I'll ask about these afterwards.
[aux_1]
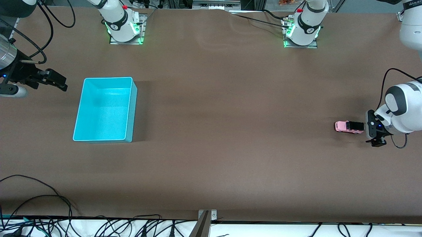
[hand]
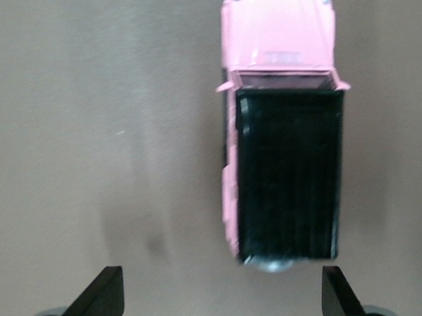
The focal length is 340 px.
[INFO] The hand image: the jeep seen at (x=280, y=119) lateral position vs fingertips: right: 2.3 cm
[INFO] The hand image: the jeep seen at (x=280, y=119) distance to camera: 12.1 cm
